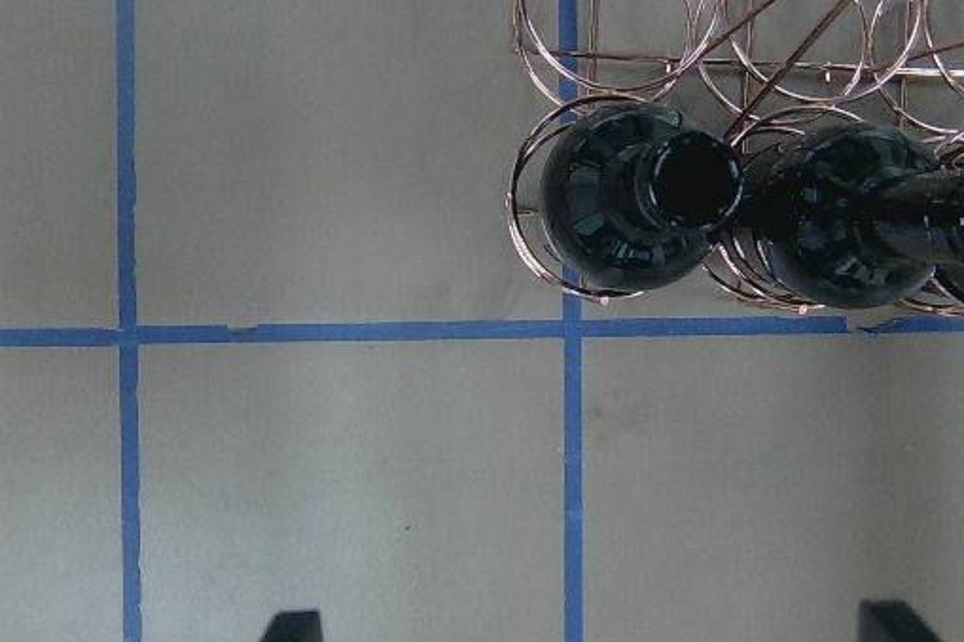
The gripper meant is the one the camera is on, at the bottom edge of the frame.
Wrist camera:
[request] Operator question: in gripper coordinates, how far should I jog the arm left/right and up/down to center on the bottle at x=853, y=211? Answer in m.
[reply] 0.10 m to the right and 0.08 m up
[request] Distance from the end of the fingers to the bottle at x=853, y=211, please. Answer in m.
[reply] approx. 0.20 m
